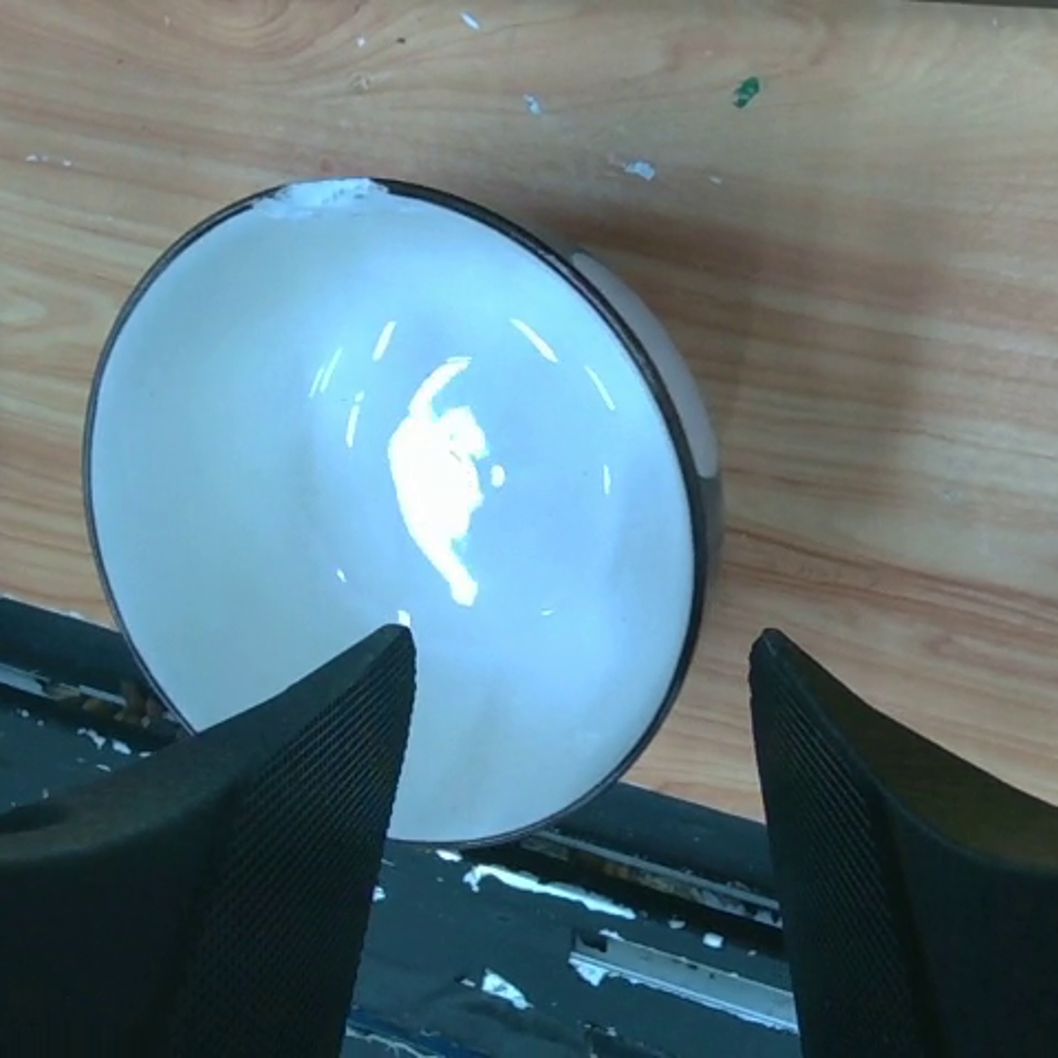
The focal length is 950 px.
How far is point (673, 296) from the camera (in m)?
0.198
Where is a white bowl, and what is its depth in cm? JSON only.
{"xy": [402, 441], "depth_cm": 20.0}
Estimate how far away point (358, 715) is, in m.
0.115
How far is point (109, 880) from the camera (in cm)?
6.1
